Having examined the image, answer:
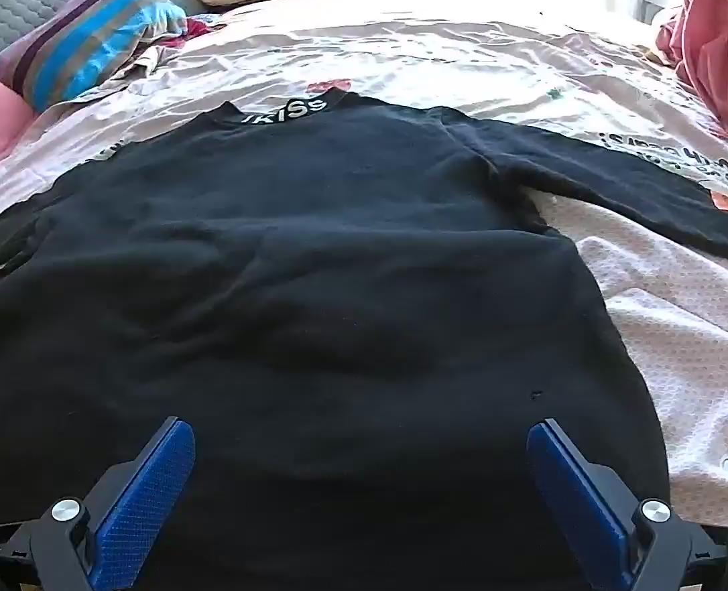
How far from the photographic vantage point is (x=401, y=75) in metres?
0.496

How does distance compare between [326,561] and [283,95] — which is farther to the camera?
[283,95]

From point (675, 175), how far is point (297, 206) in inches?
13.73

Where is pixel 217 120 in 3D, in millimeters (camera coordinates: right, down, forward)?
(-159, -191, 401)

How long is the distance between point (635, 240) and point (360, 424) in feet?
0.663

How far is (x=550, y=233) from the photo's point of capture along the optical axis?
22.7 centimetres

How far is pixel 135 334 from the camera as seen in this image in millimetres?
196

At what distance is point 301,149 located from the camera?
350 millimetres

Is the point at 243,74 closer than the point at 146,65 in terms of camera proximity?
Yes

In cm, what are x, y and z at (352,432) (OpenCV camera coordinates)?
(-0.4, 5.3, 15.2)

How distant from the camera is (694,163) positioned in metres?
0.320

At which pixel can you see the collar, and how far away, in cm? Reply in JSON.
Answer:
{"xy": [291, 112], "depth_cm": 39.8}

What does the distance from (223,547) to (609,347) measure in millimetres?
181

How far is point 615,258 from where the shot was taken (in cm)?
21.1

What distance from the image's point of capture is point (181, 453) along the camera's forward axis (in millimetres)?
102

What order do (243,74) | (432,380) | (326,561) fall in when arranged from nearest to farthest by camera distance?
(326,561), (432,380), (243,74)

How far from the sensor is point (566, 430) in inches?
5.48

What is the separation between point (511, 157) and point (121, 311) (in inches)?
11.03
